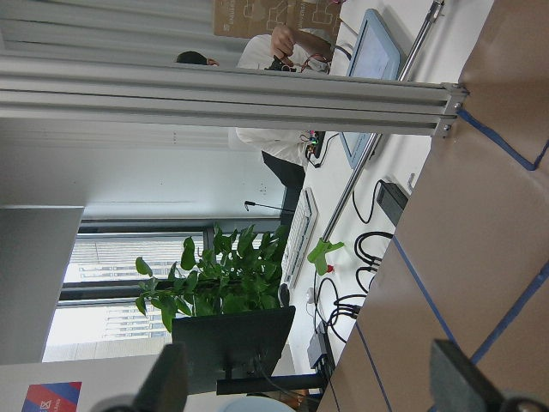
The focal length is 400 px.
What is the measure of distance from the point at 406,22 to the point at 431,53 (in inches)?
4.59

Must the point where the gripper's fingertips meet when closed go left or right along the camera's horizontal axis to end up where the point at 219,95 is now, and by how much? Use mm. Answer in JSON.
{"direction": "left", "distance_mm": 76}

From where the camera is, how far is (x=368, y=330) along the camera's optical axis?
2.514ft

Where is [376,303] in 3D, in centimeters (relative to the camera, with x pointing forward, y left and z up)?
(73.3, -17.9, -18.4)

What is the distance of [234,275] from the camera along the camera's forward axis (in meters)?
2.974

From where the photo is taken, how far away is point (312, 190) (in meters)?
1.305

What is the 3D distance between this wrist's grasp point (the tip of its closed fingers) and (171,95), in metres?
0.341

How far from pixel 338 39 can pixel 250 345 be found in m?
0.877

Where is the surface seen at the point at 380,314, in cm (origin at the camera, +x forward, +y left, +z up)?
(71.8, -18.3, -20.1)

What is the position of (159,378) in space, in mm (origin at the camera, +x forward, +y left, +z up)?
(118, 36, -52)

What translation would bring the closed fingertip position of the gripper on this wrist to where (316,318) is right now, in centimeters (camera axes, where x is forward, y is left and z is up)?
(110.2, -10.9, -30.6)

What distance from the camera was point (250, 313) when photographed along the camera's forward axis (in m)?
0.996

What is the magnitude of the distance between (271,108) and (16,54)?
0.852ft

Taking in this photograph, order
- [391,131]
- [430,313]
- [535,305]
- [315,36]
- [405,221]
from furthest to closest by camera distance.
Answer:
[315,36]
[405,221]
[430,313]
[391,131]
[535,305]

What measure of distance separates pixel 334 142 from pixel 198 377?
78.2 cm

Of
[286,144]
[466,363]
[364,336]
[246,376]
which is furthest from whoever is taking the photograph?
[286,144]

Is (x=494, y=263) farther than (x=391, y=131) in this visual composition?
No

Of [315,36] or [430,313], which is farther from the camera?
[315,36]

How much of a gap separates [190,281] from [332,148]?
2.039m

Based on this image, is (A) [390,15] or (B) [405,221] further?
(A) [390,15]

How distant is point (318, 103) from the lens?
1.504ft

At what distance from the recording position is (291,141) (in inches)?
62.58

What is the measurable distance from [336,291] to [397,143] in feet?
1.589

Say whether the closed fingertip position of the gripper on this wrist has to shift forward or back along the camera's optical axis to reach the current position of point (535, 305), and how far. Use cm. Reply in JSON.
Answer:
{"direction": "forward", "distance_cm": 24.0}

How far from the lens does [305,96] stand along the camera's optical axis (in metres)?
0.454

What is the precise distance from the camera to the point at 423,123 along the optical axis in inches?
19.85

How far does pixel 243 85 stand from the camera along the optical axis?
43.2cm
